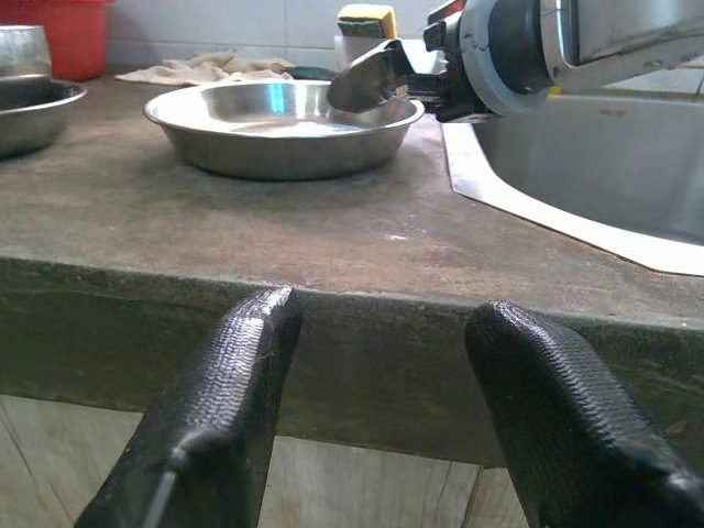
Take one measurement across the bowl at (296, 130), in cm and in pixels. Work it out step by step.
True span ≈ 13.3 cm
Opposite edges: (164, 130), (407, 130)
Span in pixels = 407 − 164 = 243 px
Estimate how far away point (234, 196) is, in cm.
22.3
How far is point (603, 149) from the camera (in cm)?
57.4
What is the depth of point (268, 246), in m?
0.18
